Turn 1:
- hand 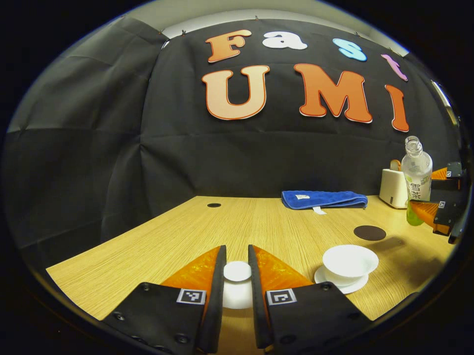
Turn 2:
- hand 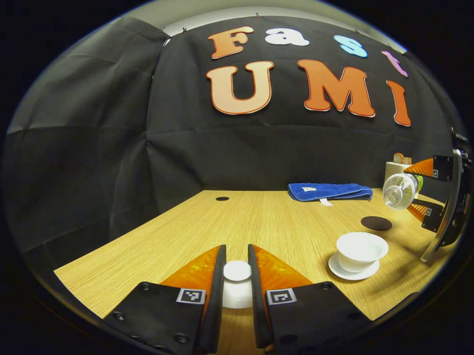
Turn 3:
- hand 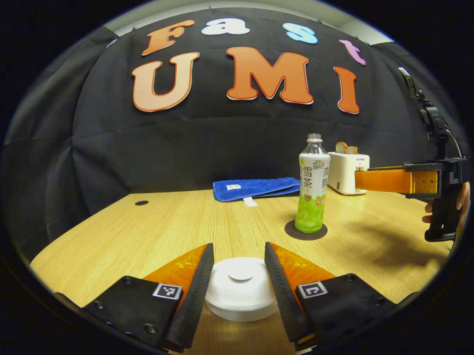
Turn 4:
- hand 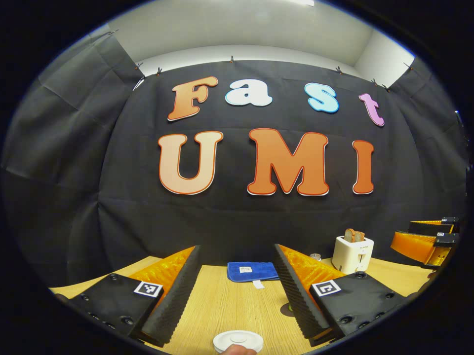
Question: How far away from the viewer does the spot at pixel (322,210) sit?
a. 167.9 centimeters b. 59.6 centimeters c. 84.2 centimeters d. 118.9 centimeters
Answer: b

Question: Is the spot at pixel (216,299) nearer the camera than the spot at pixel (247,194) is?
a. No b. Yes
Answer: b

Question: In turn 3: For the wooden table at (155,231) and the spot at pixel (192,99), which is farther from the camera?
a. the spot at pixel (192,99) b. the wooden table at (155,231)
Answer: a

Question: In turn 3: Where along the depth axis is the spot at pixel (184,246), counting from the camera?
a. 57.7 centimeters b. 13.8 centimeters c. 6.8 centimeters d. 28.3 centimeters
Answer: d

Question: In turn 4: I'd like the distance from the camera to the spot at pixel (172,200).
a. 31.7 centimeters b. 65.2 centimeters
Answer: b

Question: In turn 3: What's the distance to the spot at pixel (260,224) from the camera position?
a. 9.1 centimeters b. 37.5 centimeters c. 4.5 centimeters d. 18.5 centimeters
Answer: b

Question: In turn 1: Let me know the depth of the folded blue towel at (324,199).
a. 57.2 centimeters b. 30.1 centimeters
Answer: a

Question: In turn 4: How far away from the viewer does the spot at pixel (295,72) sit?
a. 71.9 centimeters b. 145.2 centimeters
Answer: a

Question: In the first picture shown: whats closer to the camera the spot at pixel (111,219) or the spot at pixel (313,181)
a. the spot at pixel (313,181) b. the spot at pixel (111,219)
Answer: b

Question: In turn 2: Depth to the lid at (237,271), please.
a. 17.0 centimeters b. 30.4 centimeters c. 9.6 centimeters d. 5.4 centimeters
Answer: c

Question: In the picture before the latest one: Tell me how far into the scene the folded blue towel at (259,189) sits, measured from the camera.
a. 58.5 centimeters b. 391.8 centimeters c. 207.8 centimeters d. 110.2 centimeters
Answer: a

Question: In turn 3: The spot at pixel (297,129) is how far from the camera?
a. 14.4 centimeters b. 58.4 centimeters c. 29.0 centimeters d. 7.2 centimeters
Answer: b

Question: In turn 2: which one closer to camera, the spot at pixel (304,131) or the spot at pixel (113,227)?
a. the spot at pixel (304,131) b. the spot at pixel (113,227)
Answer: b

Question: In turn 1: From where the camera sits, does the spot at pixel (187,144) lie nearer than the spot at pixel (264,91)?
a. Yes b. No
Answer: b

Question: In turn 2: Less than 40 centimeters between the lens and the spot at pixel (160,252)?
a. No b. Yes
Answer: b

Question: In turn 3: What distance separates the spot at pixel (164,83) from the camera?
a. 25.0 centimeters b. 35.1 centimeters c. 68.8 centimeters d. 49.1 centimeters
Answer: d

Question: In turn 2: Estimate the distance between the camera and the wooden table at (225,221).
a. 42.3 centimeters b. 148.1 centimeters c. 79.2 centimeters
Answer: a

